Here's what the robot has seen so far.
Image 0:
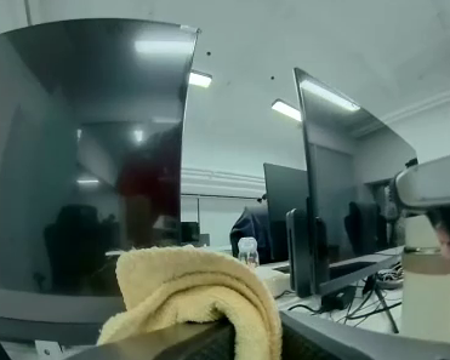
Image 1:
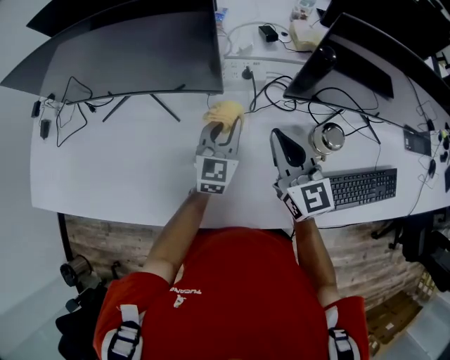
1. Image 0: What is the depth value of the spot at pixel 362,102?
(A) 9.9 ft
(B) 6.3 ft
(A)
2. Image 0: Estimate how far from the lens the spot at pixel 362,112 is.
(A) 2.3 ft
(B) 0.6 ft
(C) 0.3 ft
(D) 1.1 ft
(D)
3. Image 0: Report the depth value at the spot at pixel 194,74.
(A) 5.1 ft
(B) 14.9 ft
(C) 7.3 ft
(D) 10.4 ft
(C)
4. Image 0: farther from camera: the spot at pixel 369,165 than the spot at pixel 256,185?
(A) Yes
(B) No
(B)
